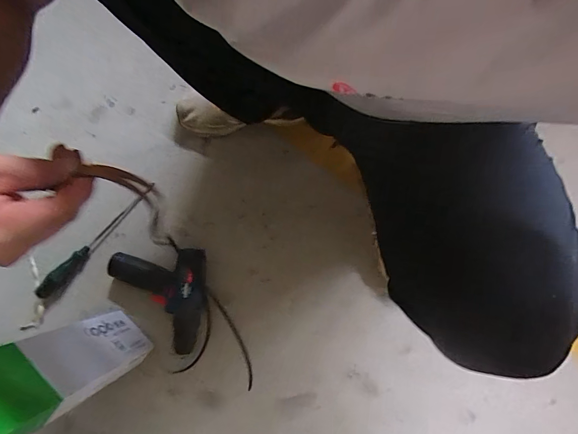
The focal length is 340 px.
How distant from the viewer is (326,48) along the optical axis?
0.256 metres

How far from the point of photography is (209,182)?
0.714 meters

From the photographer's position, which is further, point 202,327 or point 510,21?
point 202,327

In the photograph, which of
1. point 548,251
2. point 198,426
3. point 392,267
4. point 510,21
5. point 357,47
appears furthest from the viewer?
point 198,426

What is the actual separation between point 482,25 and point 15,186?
0.305 metres

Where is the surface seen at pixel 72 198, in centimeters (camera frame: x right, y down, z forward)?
(-16.6, -1.4, 25.0)

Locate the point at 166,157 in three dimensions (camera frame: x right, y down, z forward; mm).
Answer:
(-264, -128, 715)

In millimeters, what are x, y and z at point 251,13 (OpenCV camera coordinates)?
(-30, -159, 266)

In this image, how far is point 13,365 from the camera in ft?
1.160

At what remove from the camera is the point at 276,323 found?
0.624 metres

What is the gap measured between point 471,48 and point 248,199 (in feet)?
1.838

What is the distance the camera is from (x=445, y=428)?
619 millimetres

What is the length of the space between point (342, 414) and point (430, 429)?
0.159 m

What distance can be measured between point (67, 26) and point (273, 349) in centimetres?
80.8

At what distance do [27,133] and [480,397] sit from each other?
1.000 meters

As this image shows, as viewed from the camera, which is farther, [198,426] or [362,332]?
[362,332]

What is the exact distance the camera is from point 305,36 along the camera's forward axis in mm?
260

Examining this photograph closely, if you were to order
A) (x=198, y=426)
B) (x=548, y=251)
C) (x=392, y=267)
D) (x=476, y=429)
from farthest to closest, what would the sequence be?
(x=476, y=429)
(x=198, y=426)
(x=392, y=267)
(x=548, y=251)

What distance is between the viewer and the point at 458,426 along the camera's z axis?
62.4 centimetres

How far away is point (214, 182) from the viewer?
0.716m

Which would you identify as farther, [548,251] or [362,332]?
[362,332]

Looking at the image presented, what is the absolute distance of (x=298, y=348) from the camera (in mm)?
612

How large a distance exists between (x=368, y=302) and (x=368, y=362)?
0.105 m
